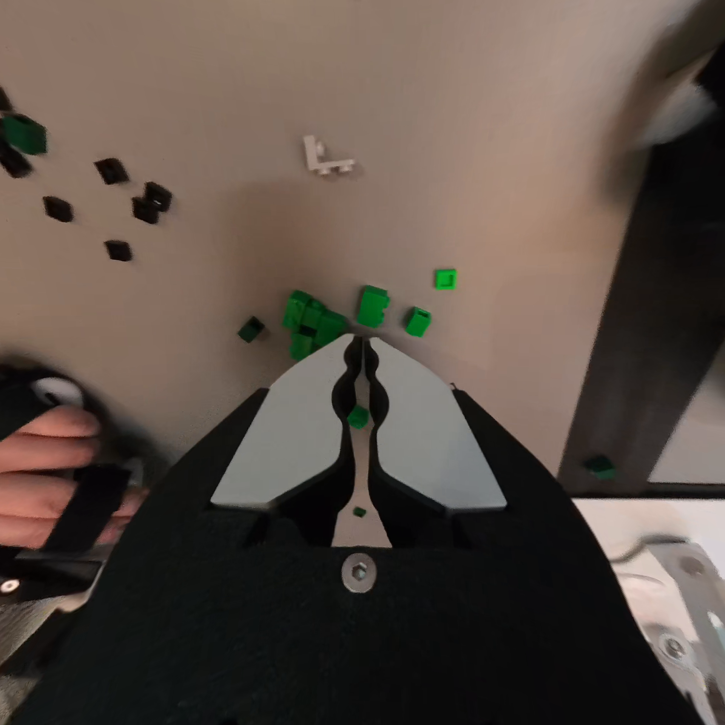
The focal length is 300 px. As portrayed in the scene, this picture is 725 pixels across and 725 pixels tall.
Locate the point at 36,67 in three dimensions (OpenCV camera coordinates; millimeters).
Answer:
(-116, -105, 109)

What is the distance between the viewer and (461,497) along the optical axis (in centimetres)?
6.5

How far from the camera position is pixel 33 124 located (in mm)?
117

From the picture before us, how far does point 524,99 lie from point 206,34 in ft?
0.34

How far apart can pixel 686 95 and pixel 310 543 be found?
12.30 inches

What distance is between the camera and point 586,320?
0.13 m

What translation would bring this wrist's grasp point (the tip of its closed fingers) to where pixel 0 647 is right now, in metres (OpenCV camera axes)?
(-0.417, 0.338, 0.208)

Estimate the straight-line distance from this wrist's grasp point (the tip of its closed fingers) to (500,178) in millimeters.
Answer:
82

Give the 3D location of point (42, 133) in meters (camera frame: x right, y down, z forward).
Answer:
(-0.126, -0.090, 0.120)

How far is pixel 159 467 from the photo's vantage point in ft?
0.82

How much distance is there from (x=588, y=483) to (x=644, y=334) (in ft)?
0.34

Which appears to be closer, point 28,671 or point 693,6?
point 693,6

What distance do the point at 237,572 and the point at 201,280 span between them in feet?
0.45

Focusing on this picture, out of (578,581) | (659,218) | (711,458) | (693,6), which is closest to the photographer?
(578,581)

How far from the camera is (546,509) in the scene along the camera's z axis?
0.06 meters

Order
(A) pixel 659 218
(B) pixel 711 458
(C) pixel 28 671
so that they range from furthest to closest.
(C) pixel 28 671 > (B) pixel 711 458 > (A) pixel 659 218

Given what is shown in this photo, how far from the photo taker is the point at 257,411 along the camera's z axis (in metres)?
0.09

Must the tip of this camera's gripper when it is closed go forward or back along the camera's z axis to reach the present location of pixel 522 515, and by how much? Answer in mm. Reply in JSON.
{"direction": "back", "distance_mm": 82}

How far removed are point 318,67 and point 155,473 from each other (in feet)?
0.95

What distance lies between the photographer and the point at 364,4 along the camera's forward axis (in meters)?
0.09

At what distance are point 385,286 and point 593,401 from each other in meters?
0.12

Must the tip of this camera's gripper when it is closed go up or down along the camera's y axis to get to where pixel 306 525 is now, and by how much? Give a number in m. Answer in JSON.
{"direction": "down", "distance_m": 0.047}

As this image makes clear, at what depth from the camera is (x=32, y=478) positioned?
172 millimetres

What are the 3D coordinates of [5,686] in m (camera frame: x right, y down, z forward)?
(-0.375, 0.341, 0.319)

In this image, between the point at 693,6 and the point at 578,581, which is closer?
the point at 578,581

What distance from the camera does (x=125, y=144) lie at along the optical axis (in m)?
0.12
